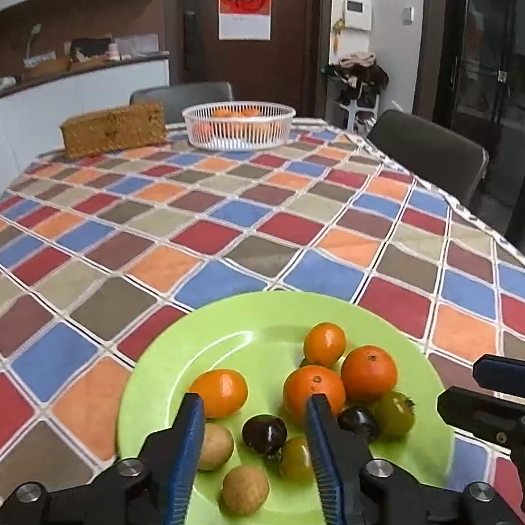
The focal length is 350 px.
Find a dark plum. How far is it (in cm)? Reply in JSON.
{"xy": [265, 433], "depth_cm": 19.1}
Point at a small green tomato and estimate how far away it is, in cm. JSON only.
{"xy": [296, 458], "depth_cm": 17.9}
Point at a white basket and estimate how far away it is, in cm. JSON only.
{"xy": [239, 125], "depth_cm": 67.6}
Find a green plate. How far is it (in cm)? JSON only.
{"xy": [157, 383], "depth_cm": 22.6}
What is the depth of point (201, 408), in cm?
11.5
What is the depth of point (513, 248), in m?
0.41
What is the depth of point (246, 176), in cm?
55.5
